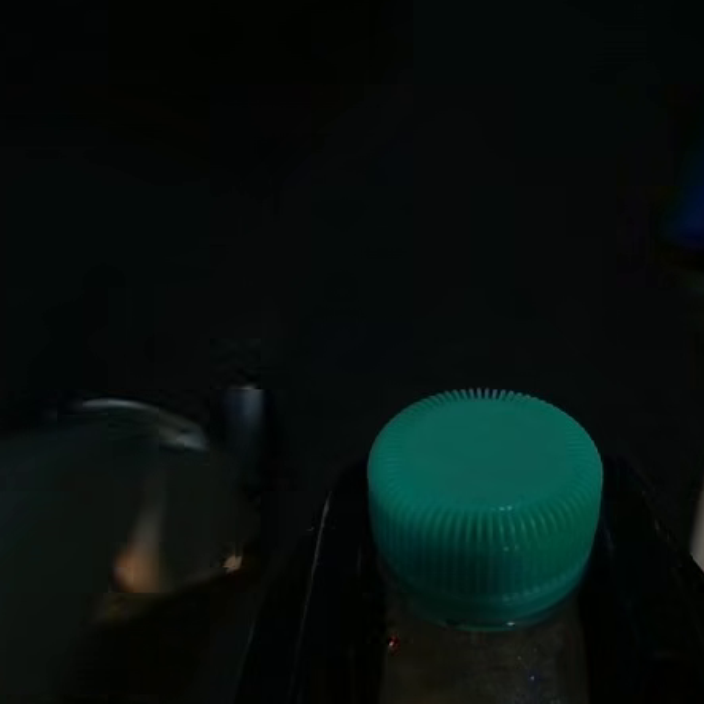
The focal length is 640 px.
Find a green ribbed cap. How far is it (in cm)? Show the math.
Pixel: (485, 479)
Edges: (371, 508), (598, 508)
Apparent span = 598 - 371 = 227 px
True span ≈ 2.5 cm
Depth = focal length * true span / apparent span = 640 * 2.5 / 227 = 7.0 cm
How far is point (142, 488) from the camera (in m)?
0.258
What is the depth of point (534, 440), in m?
0.074
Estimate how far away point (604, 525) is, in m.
0.076
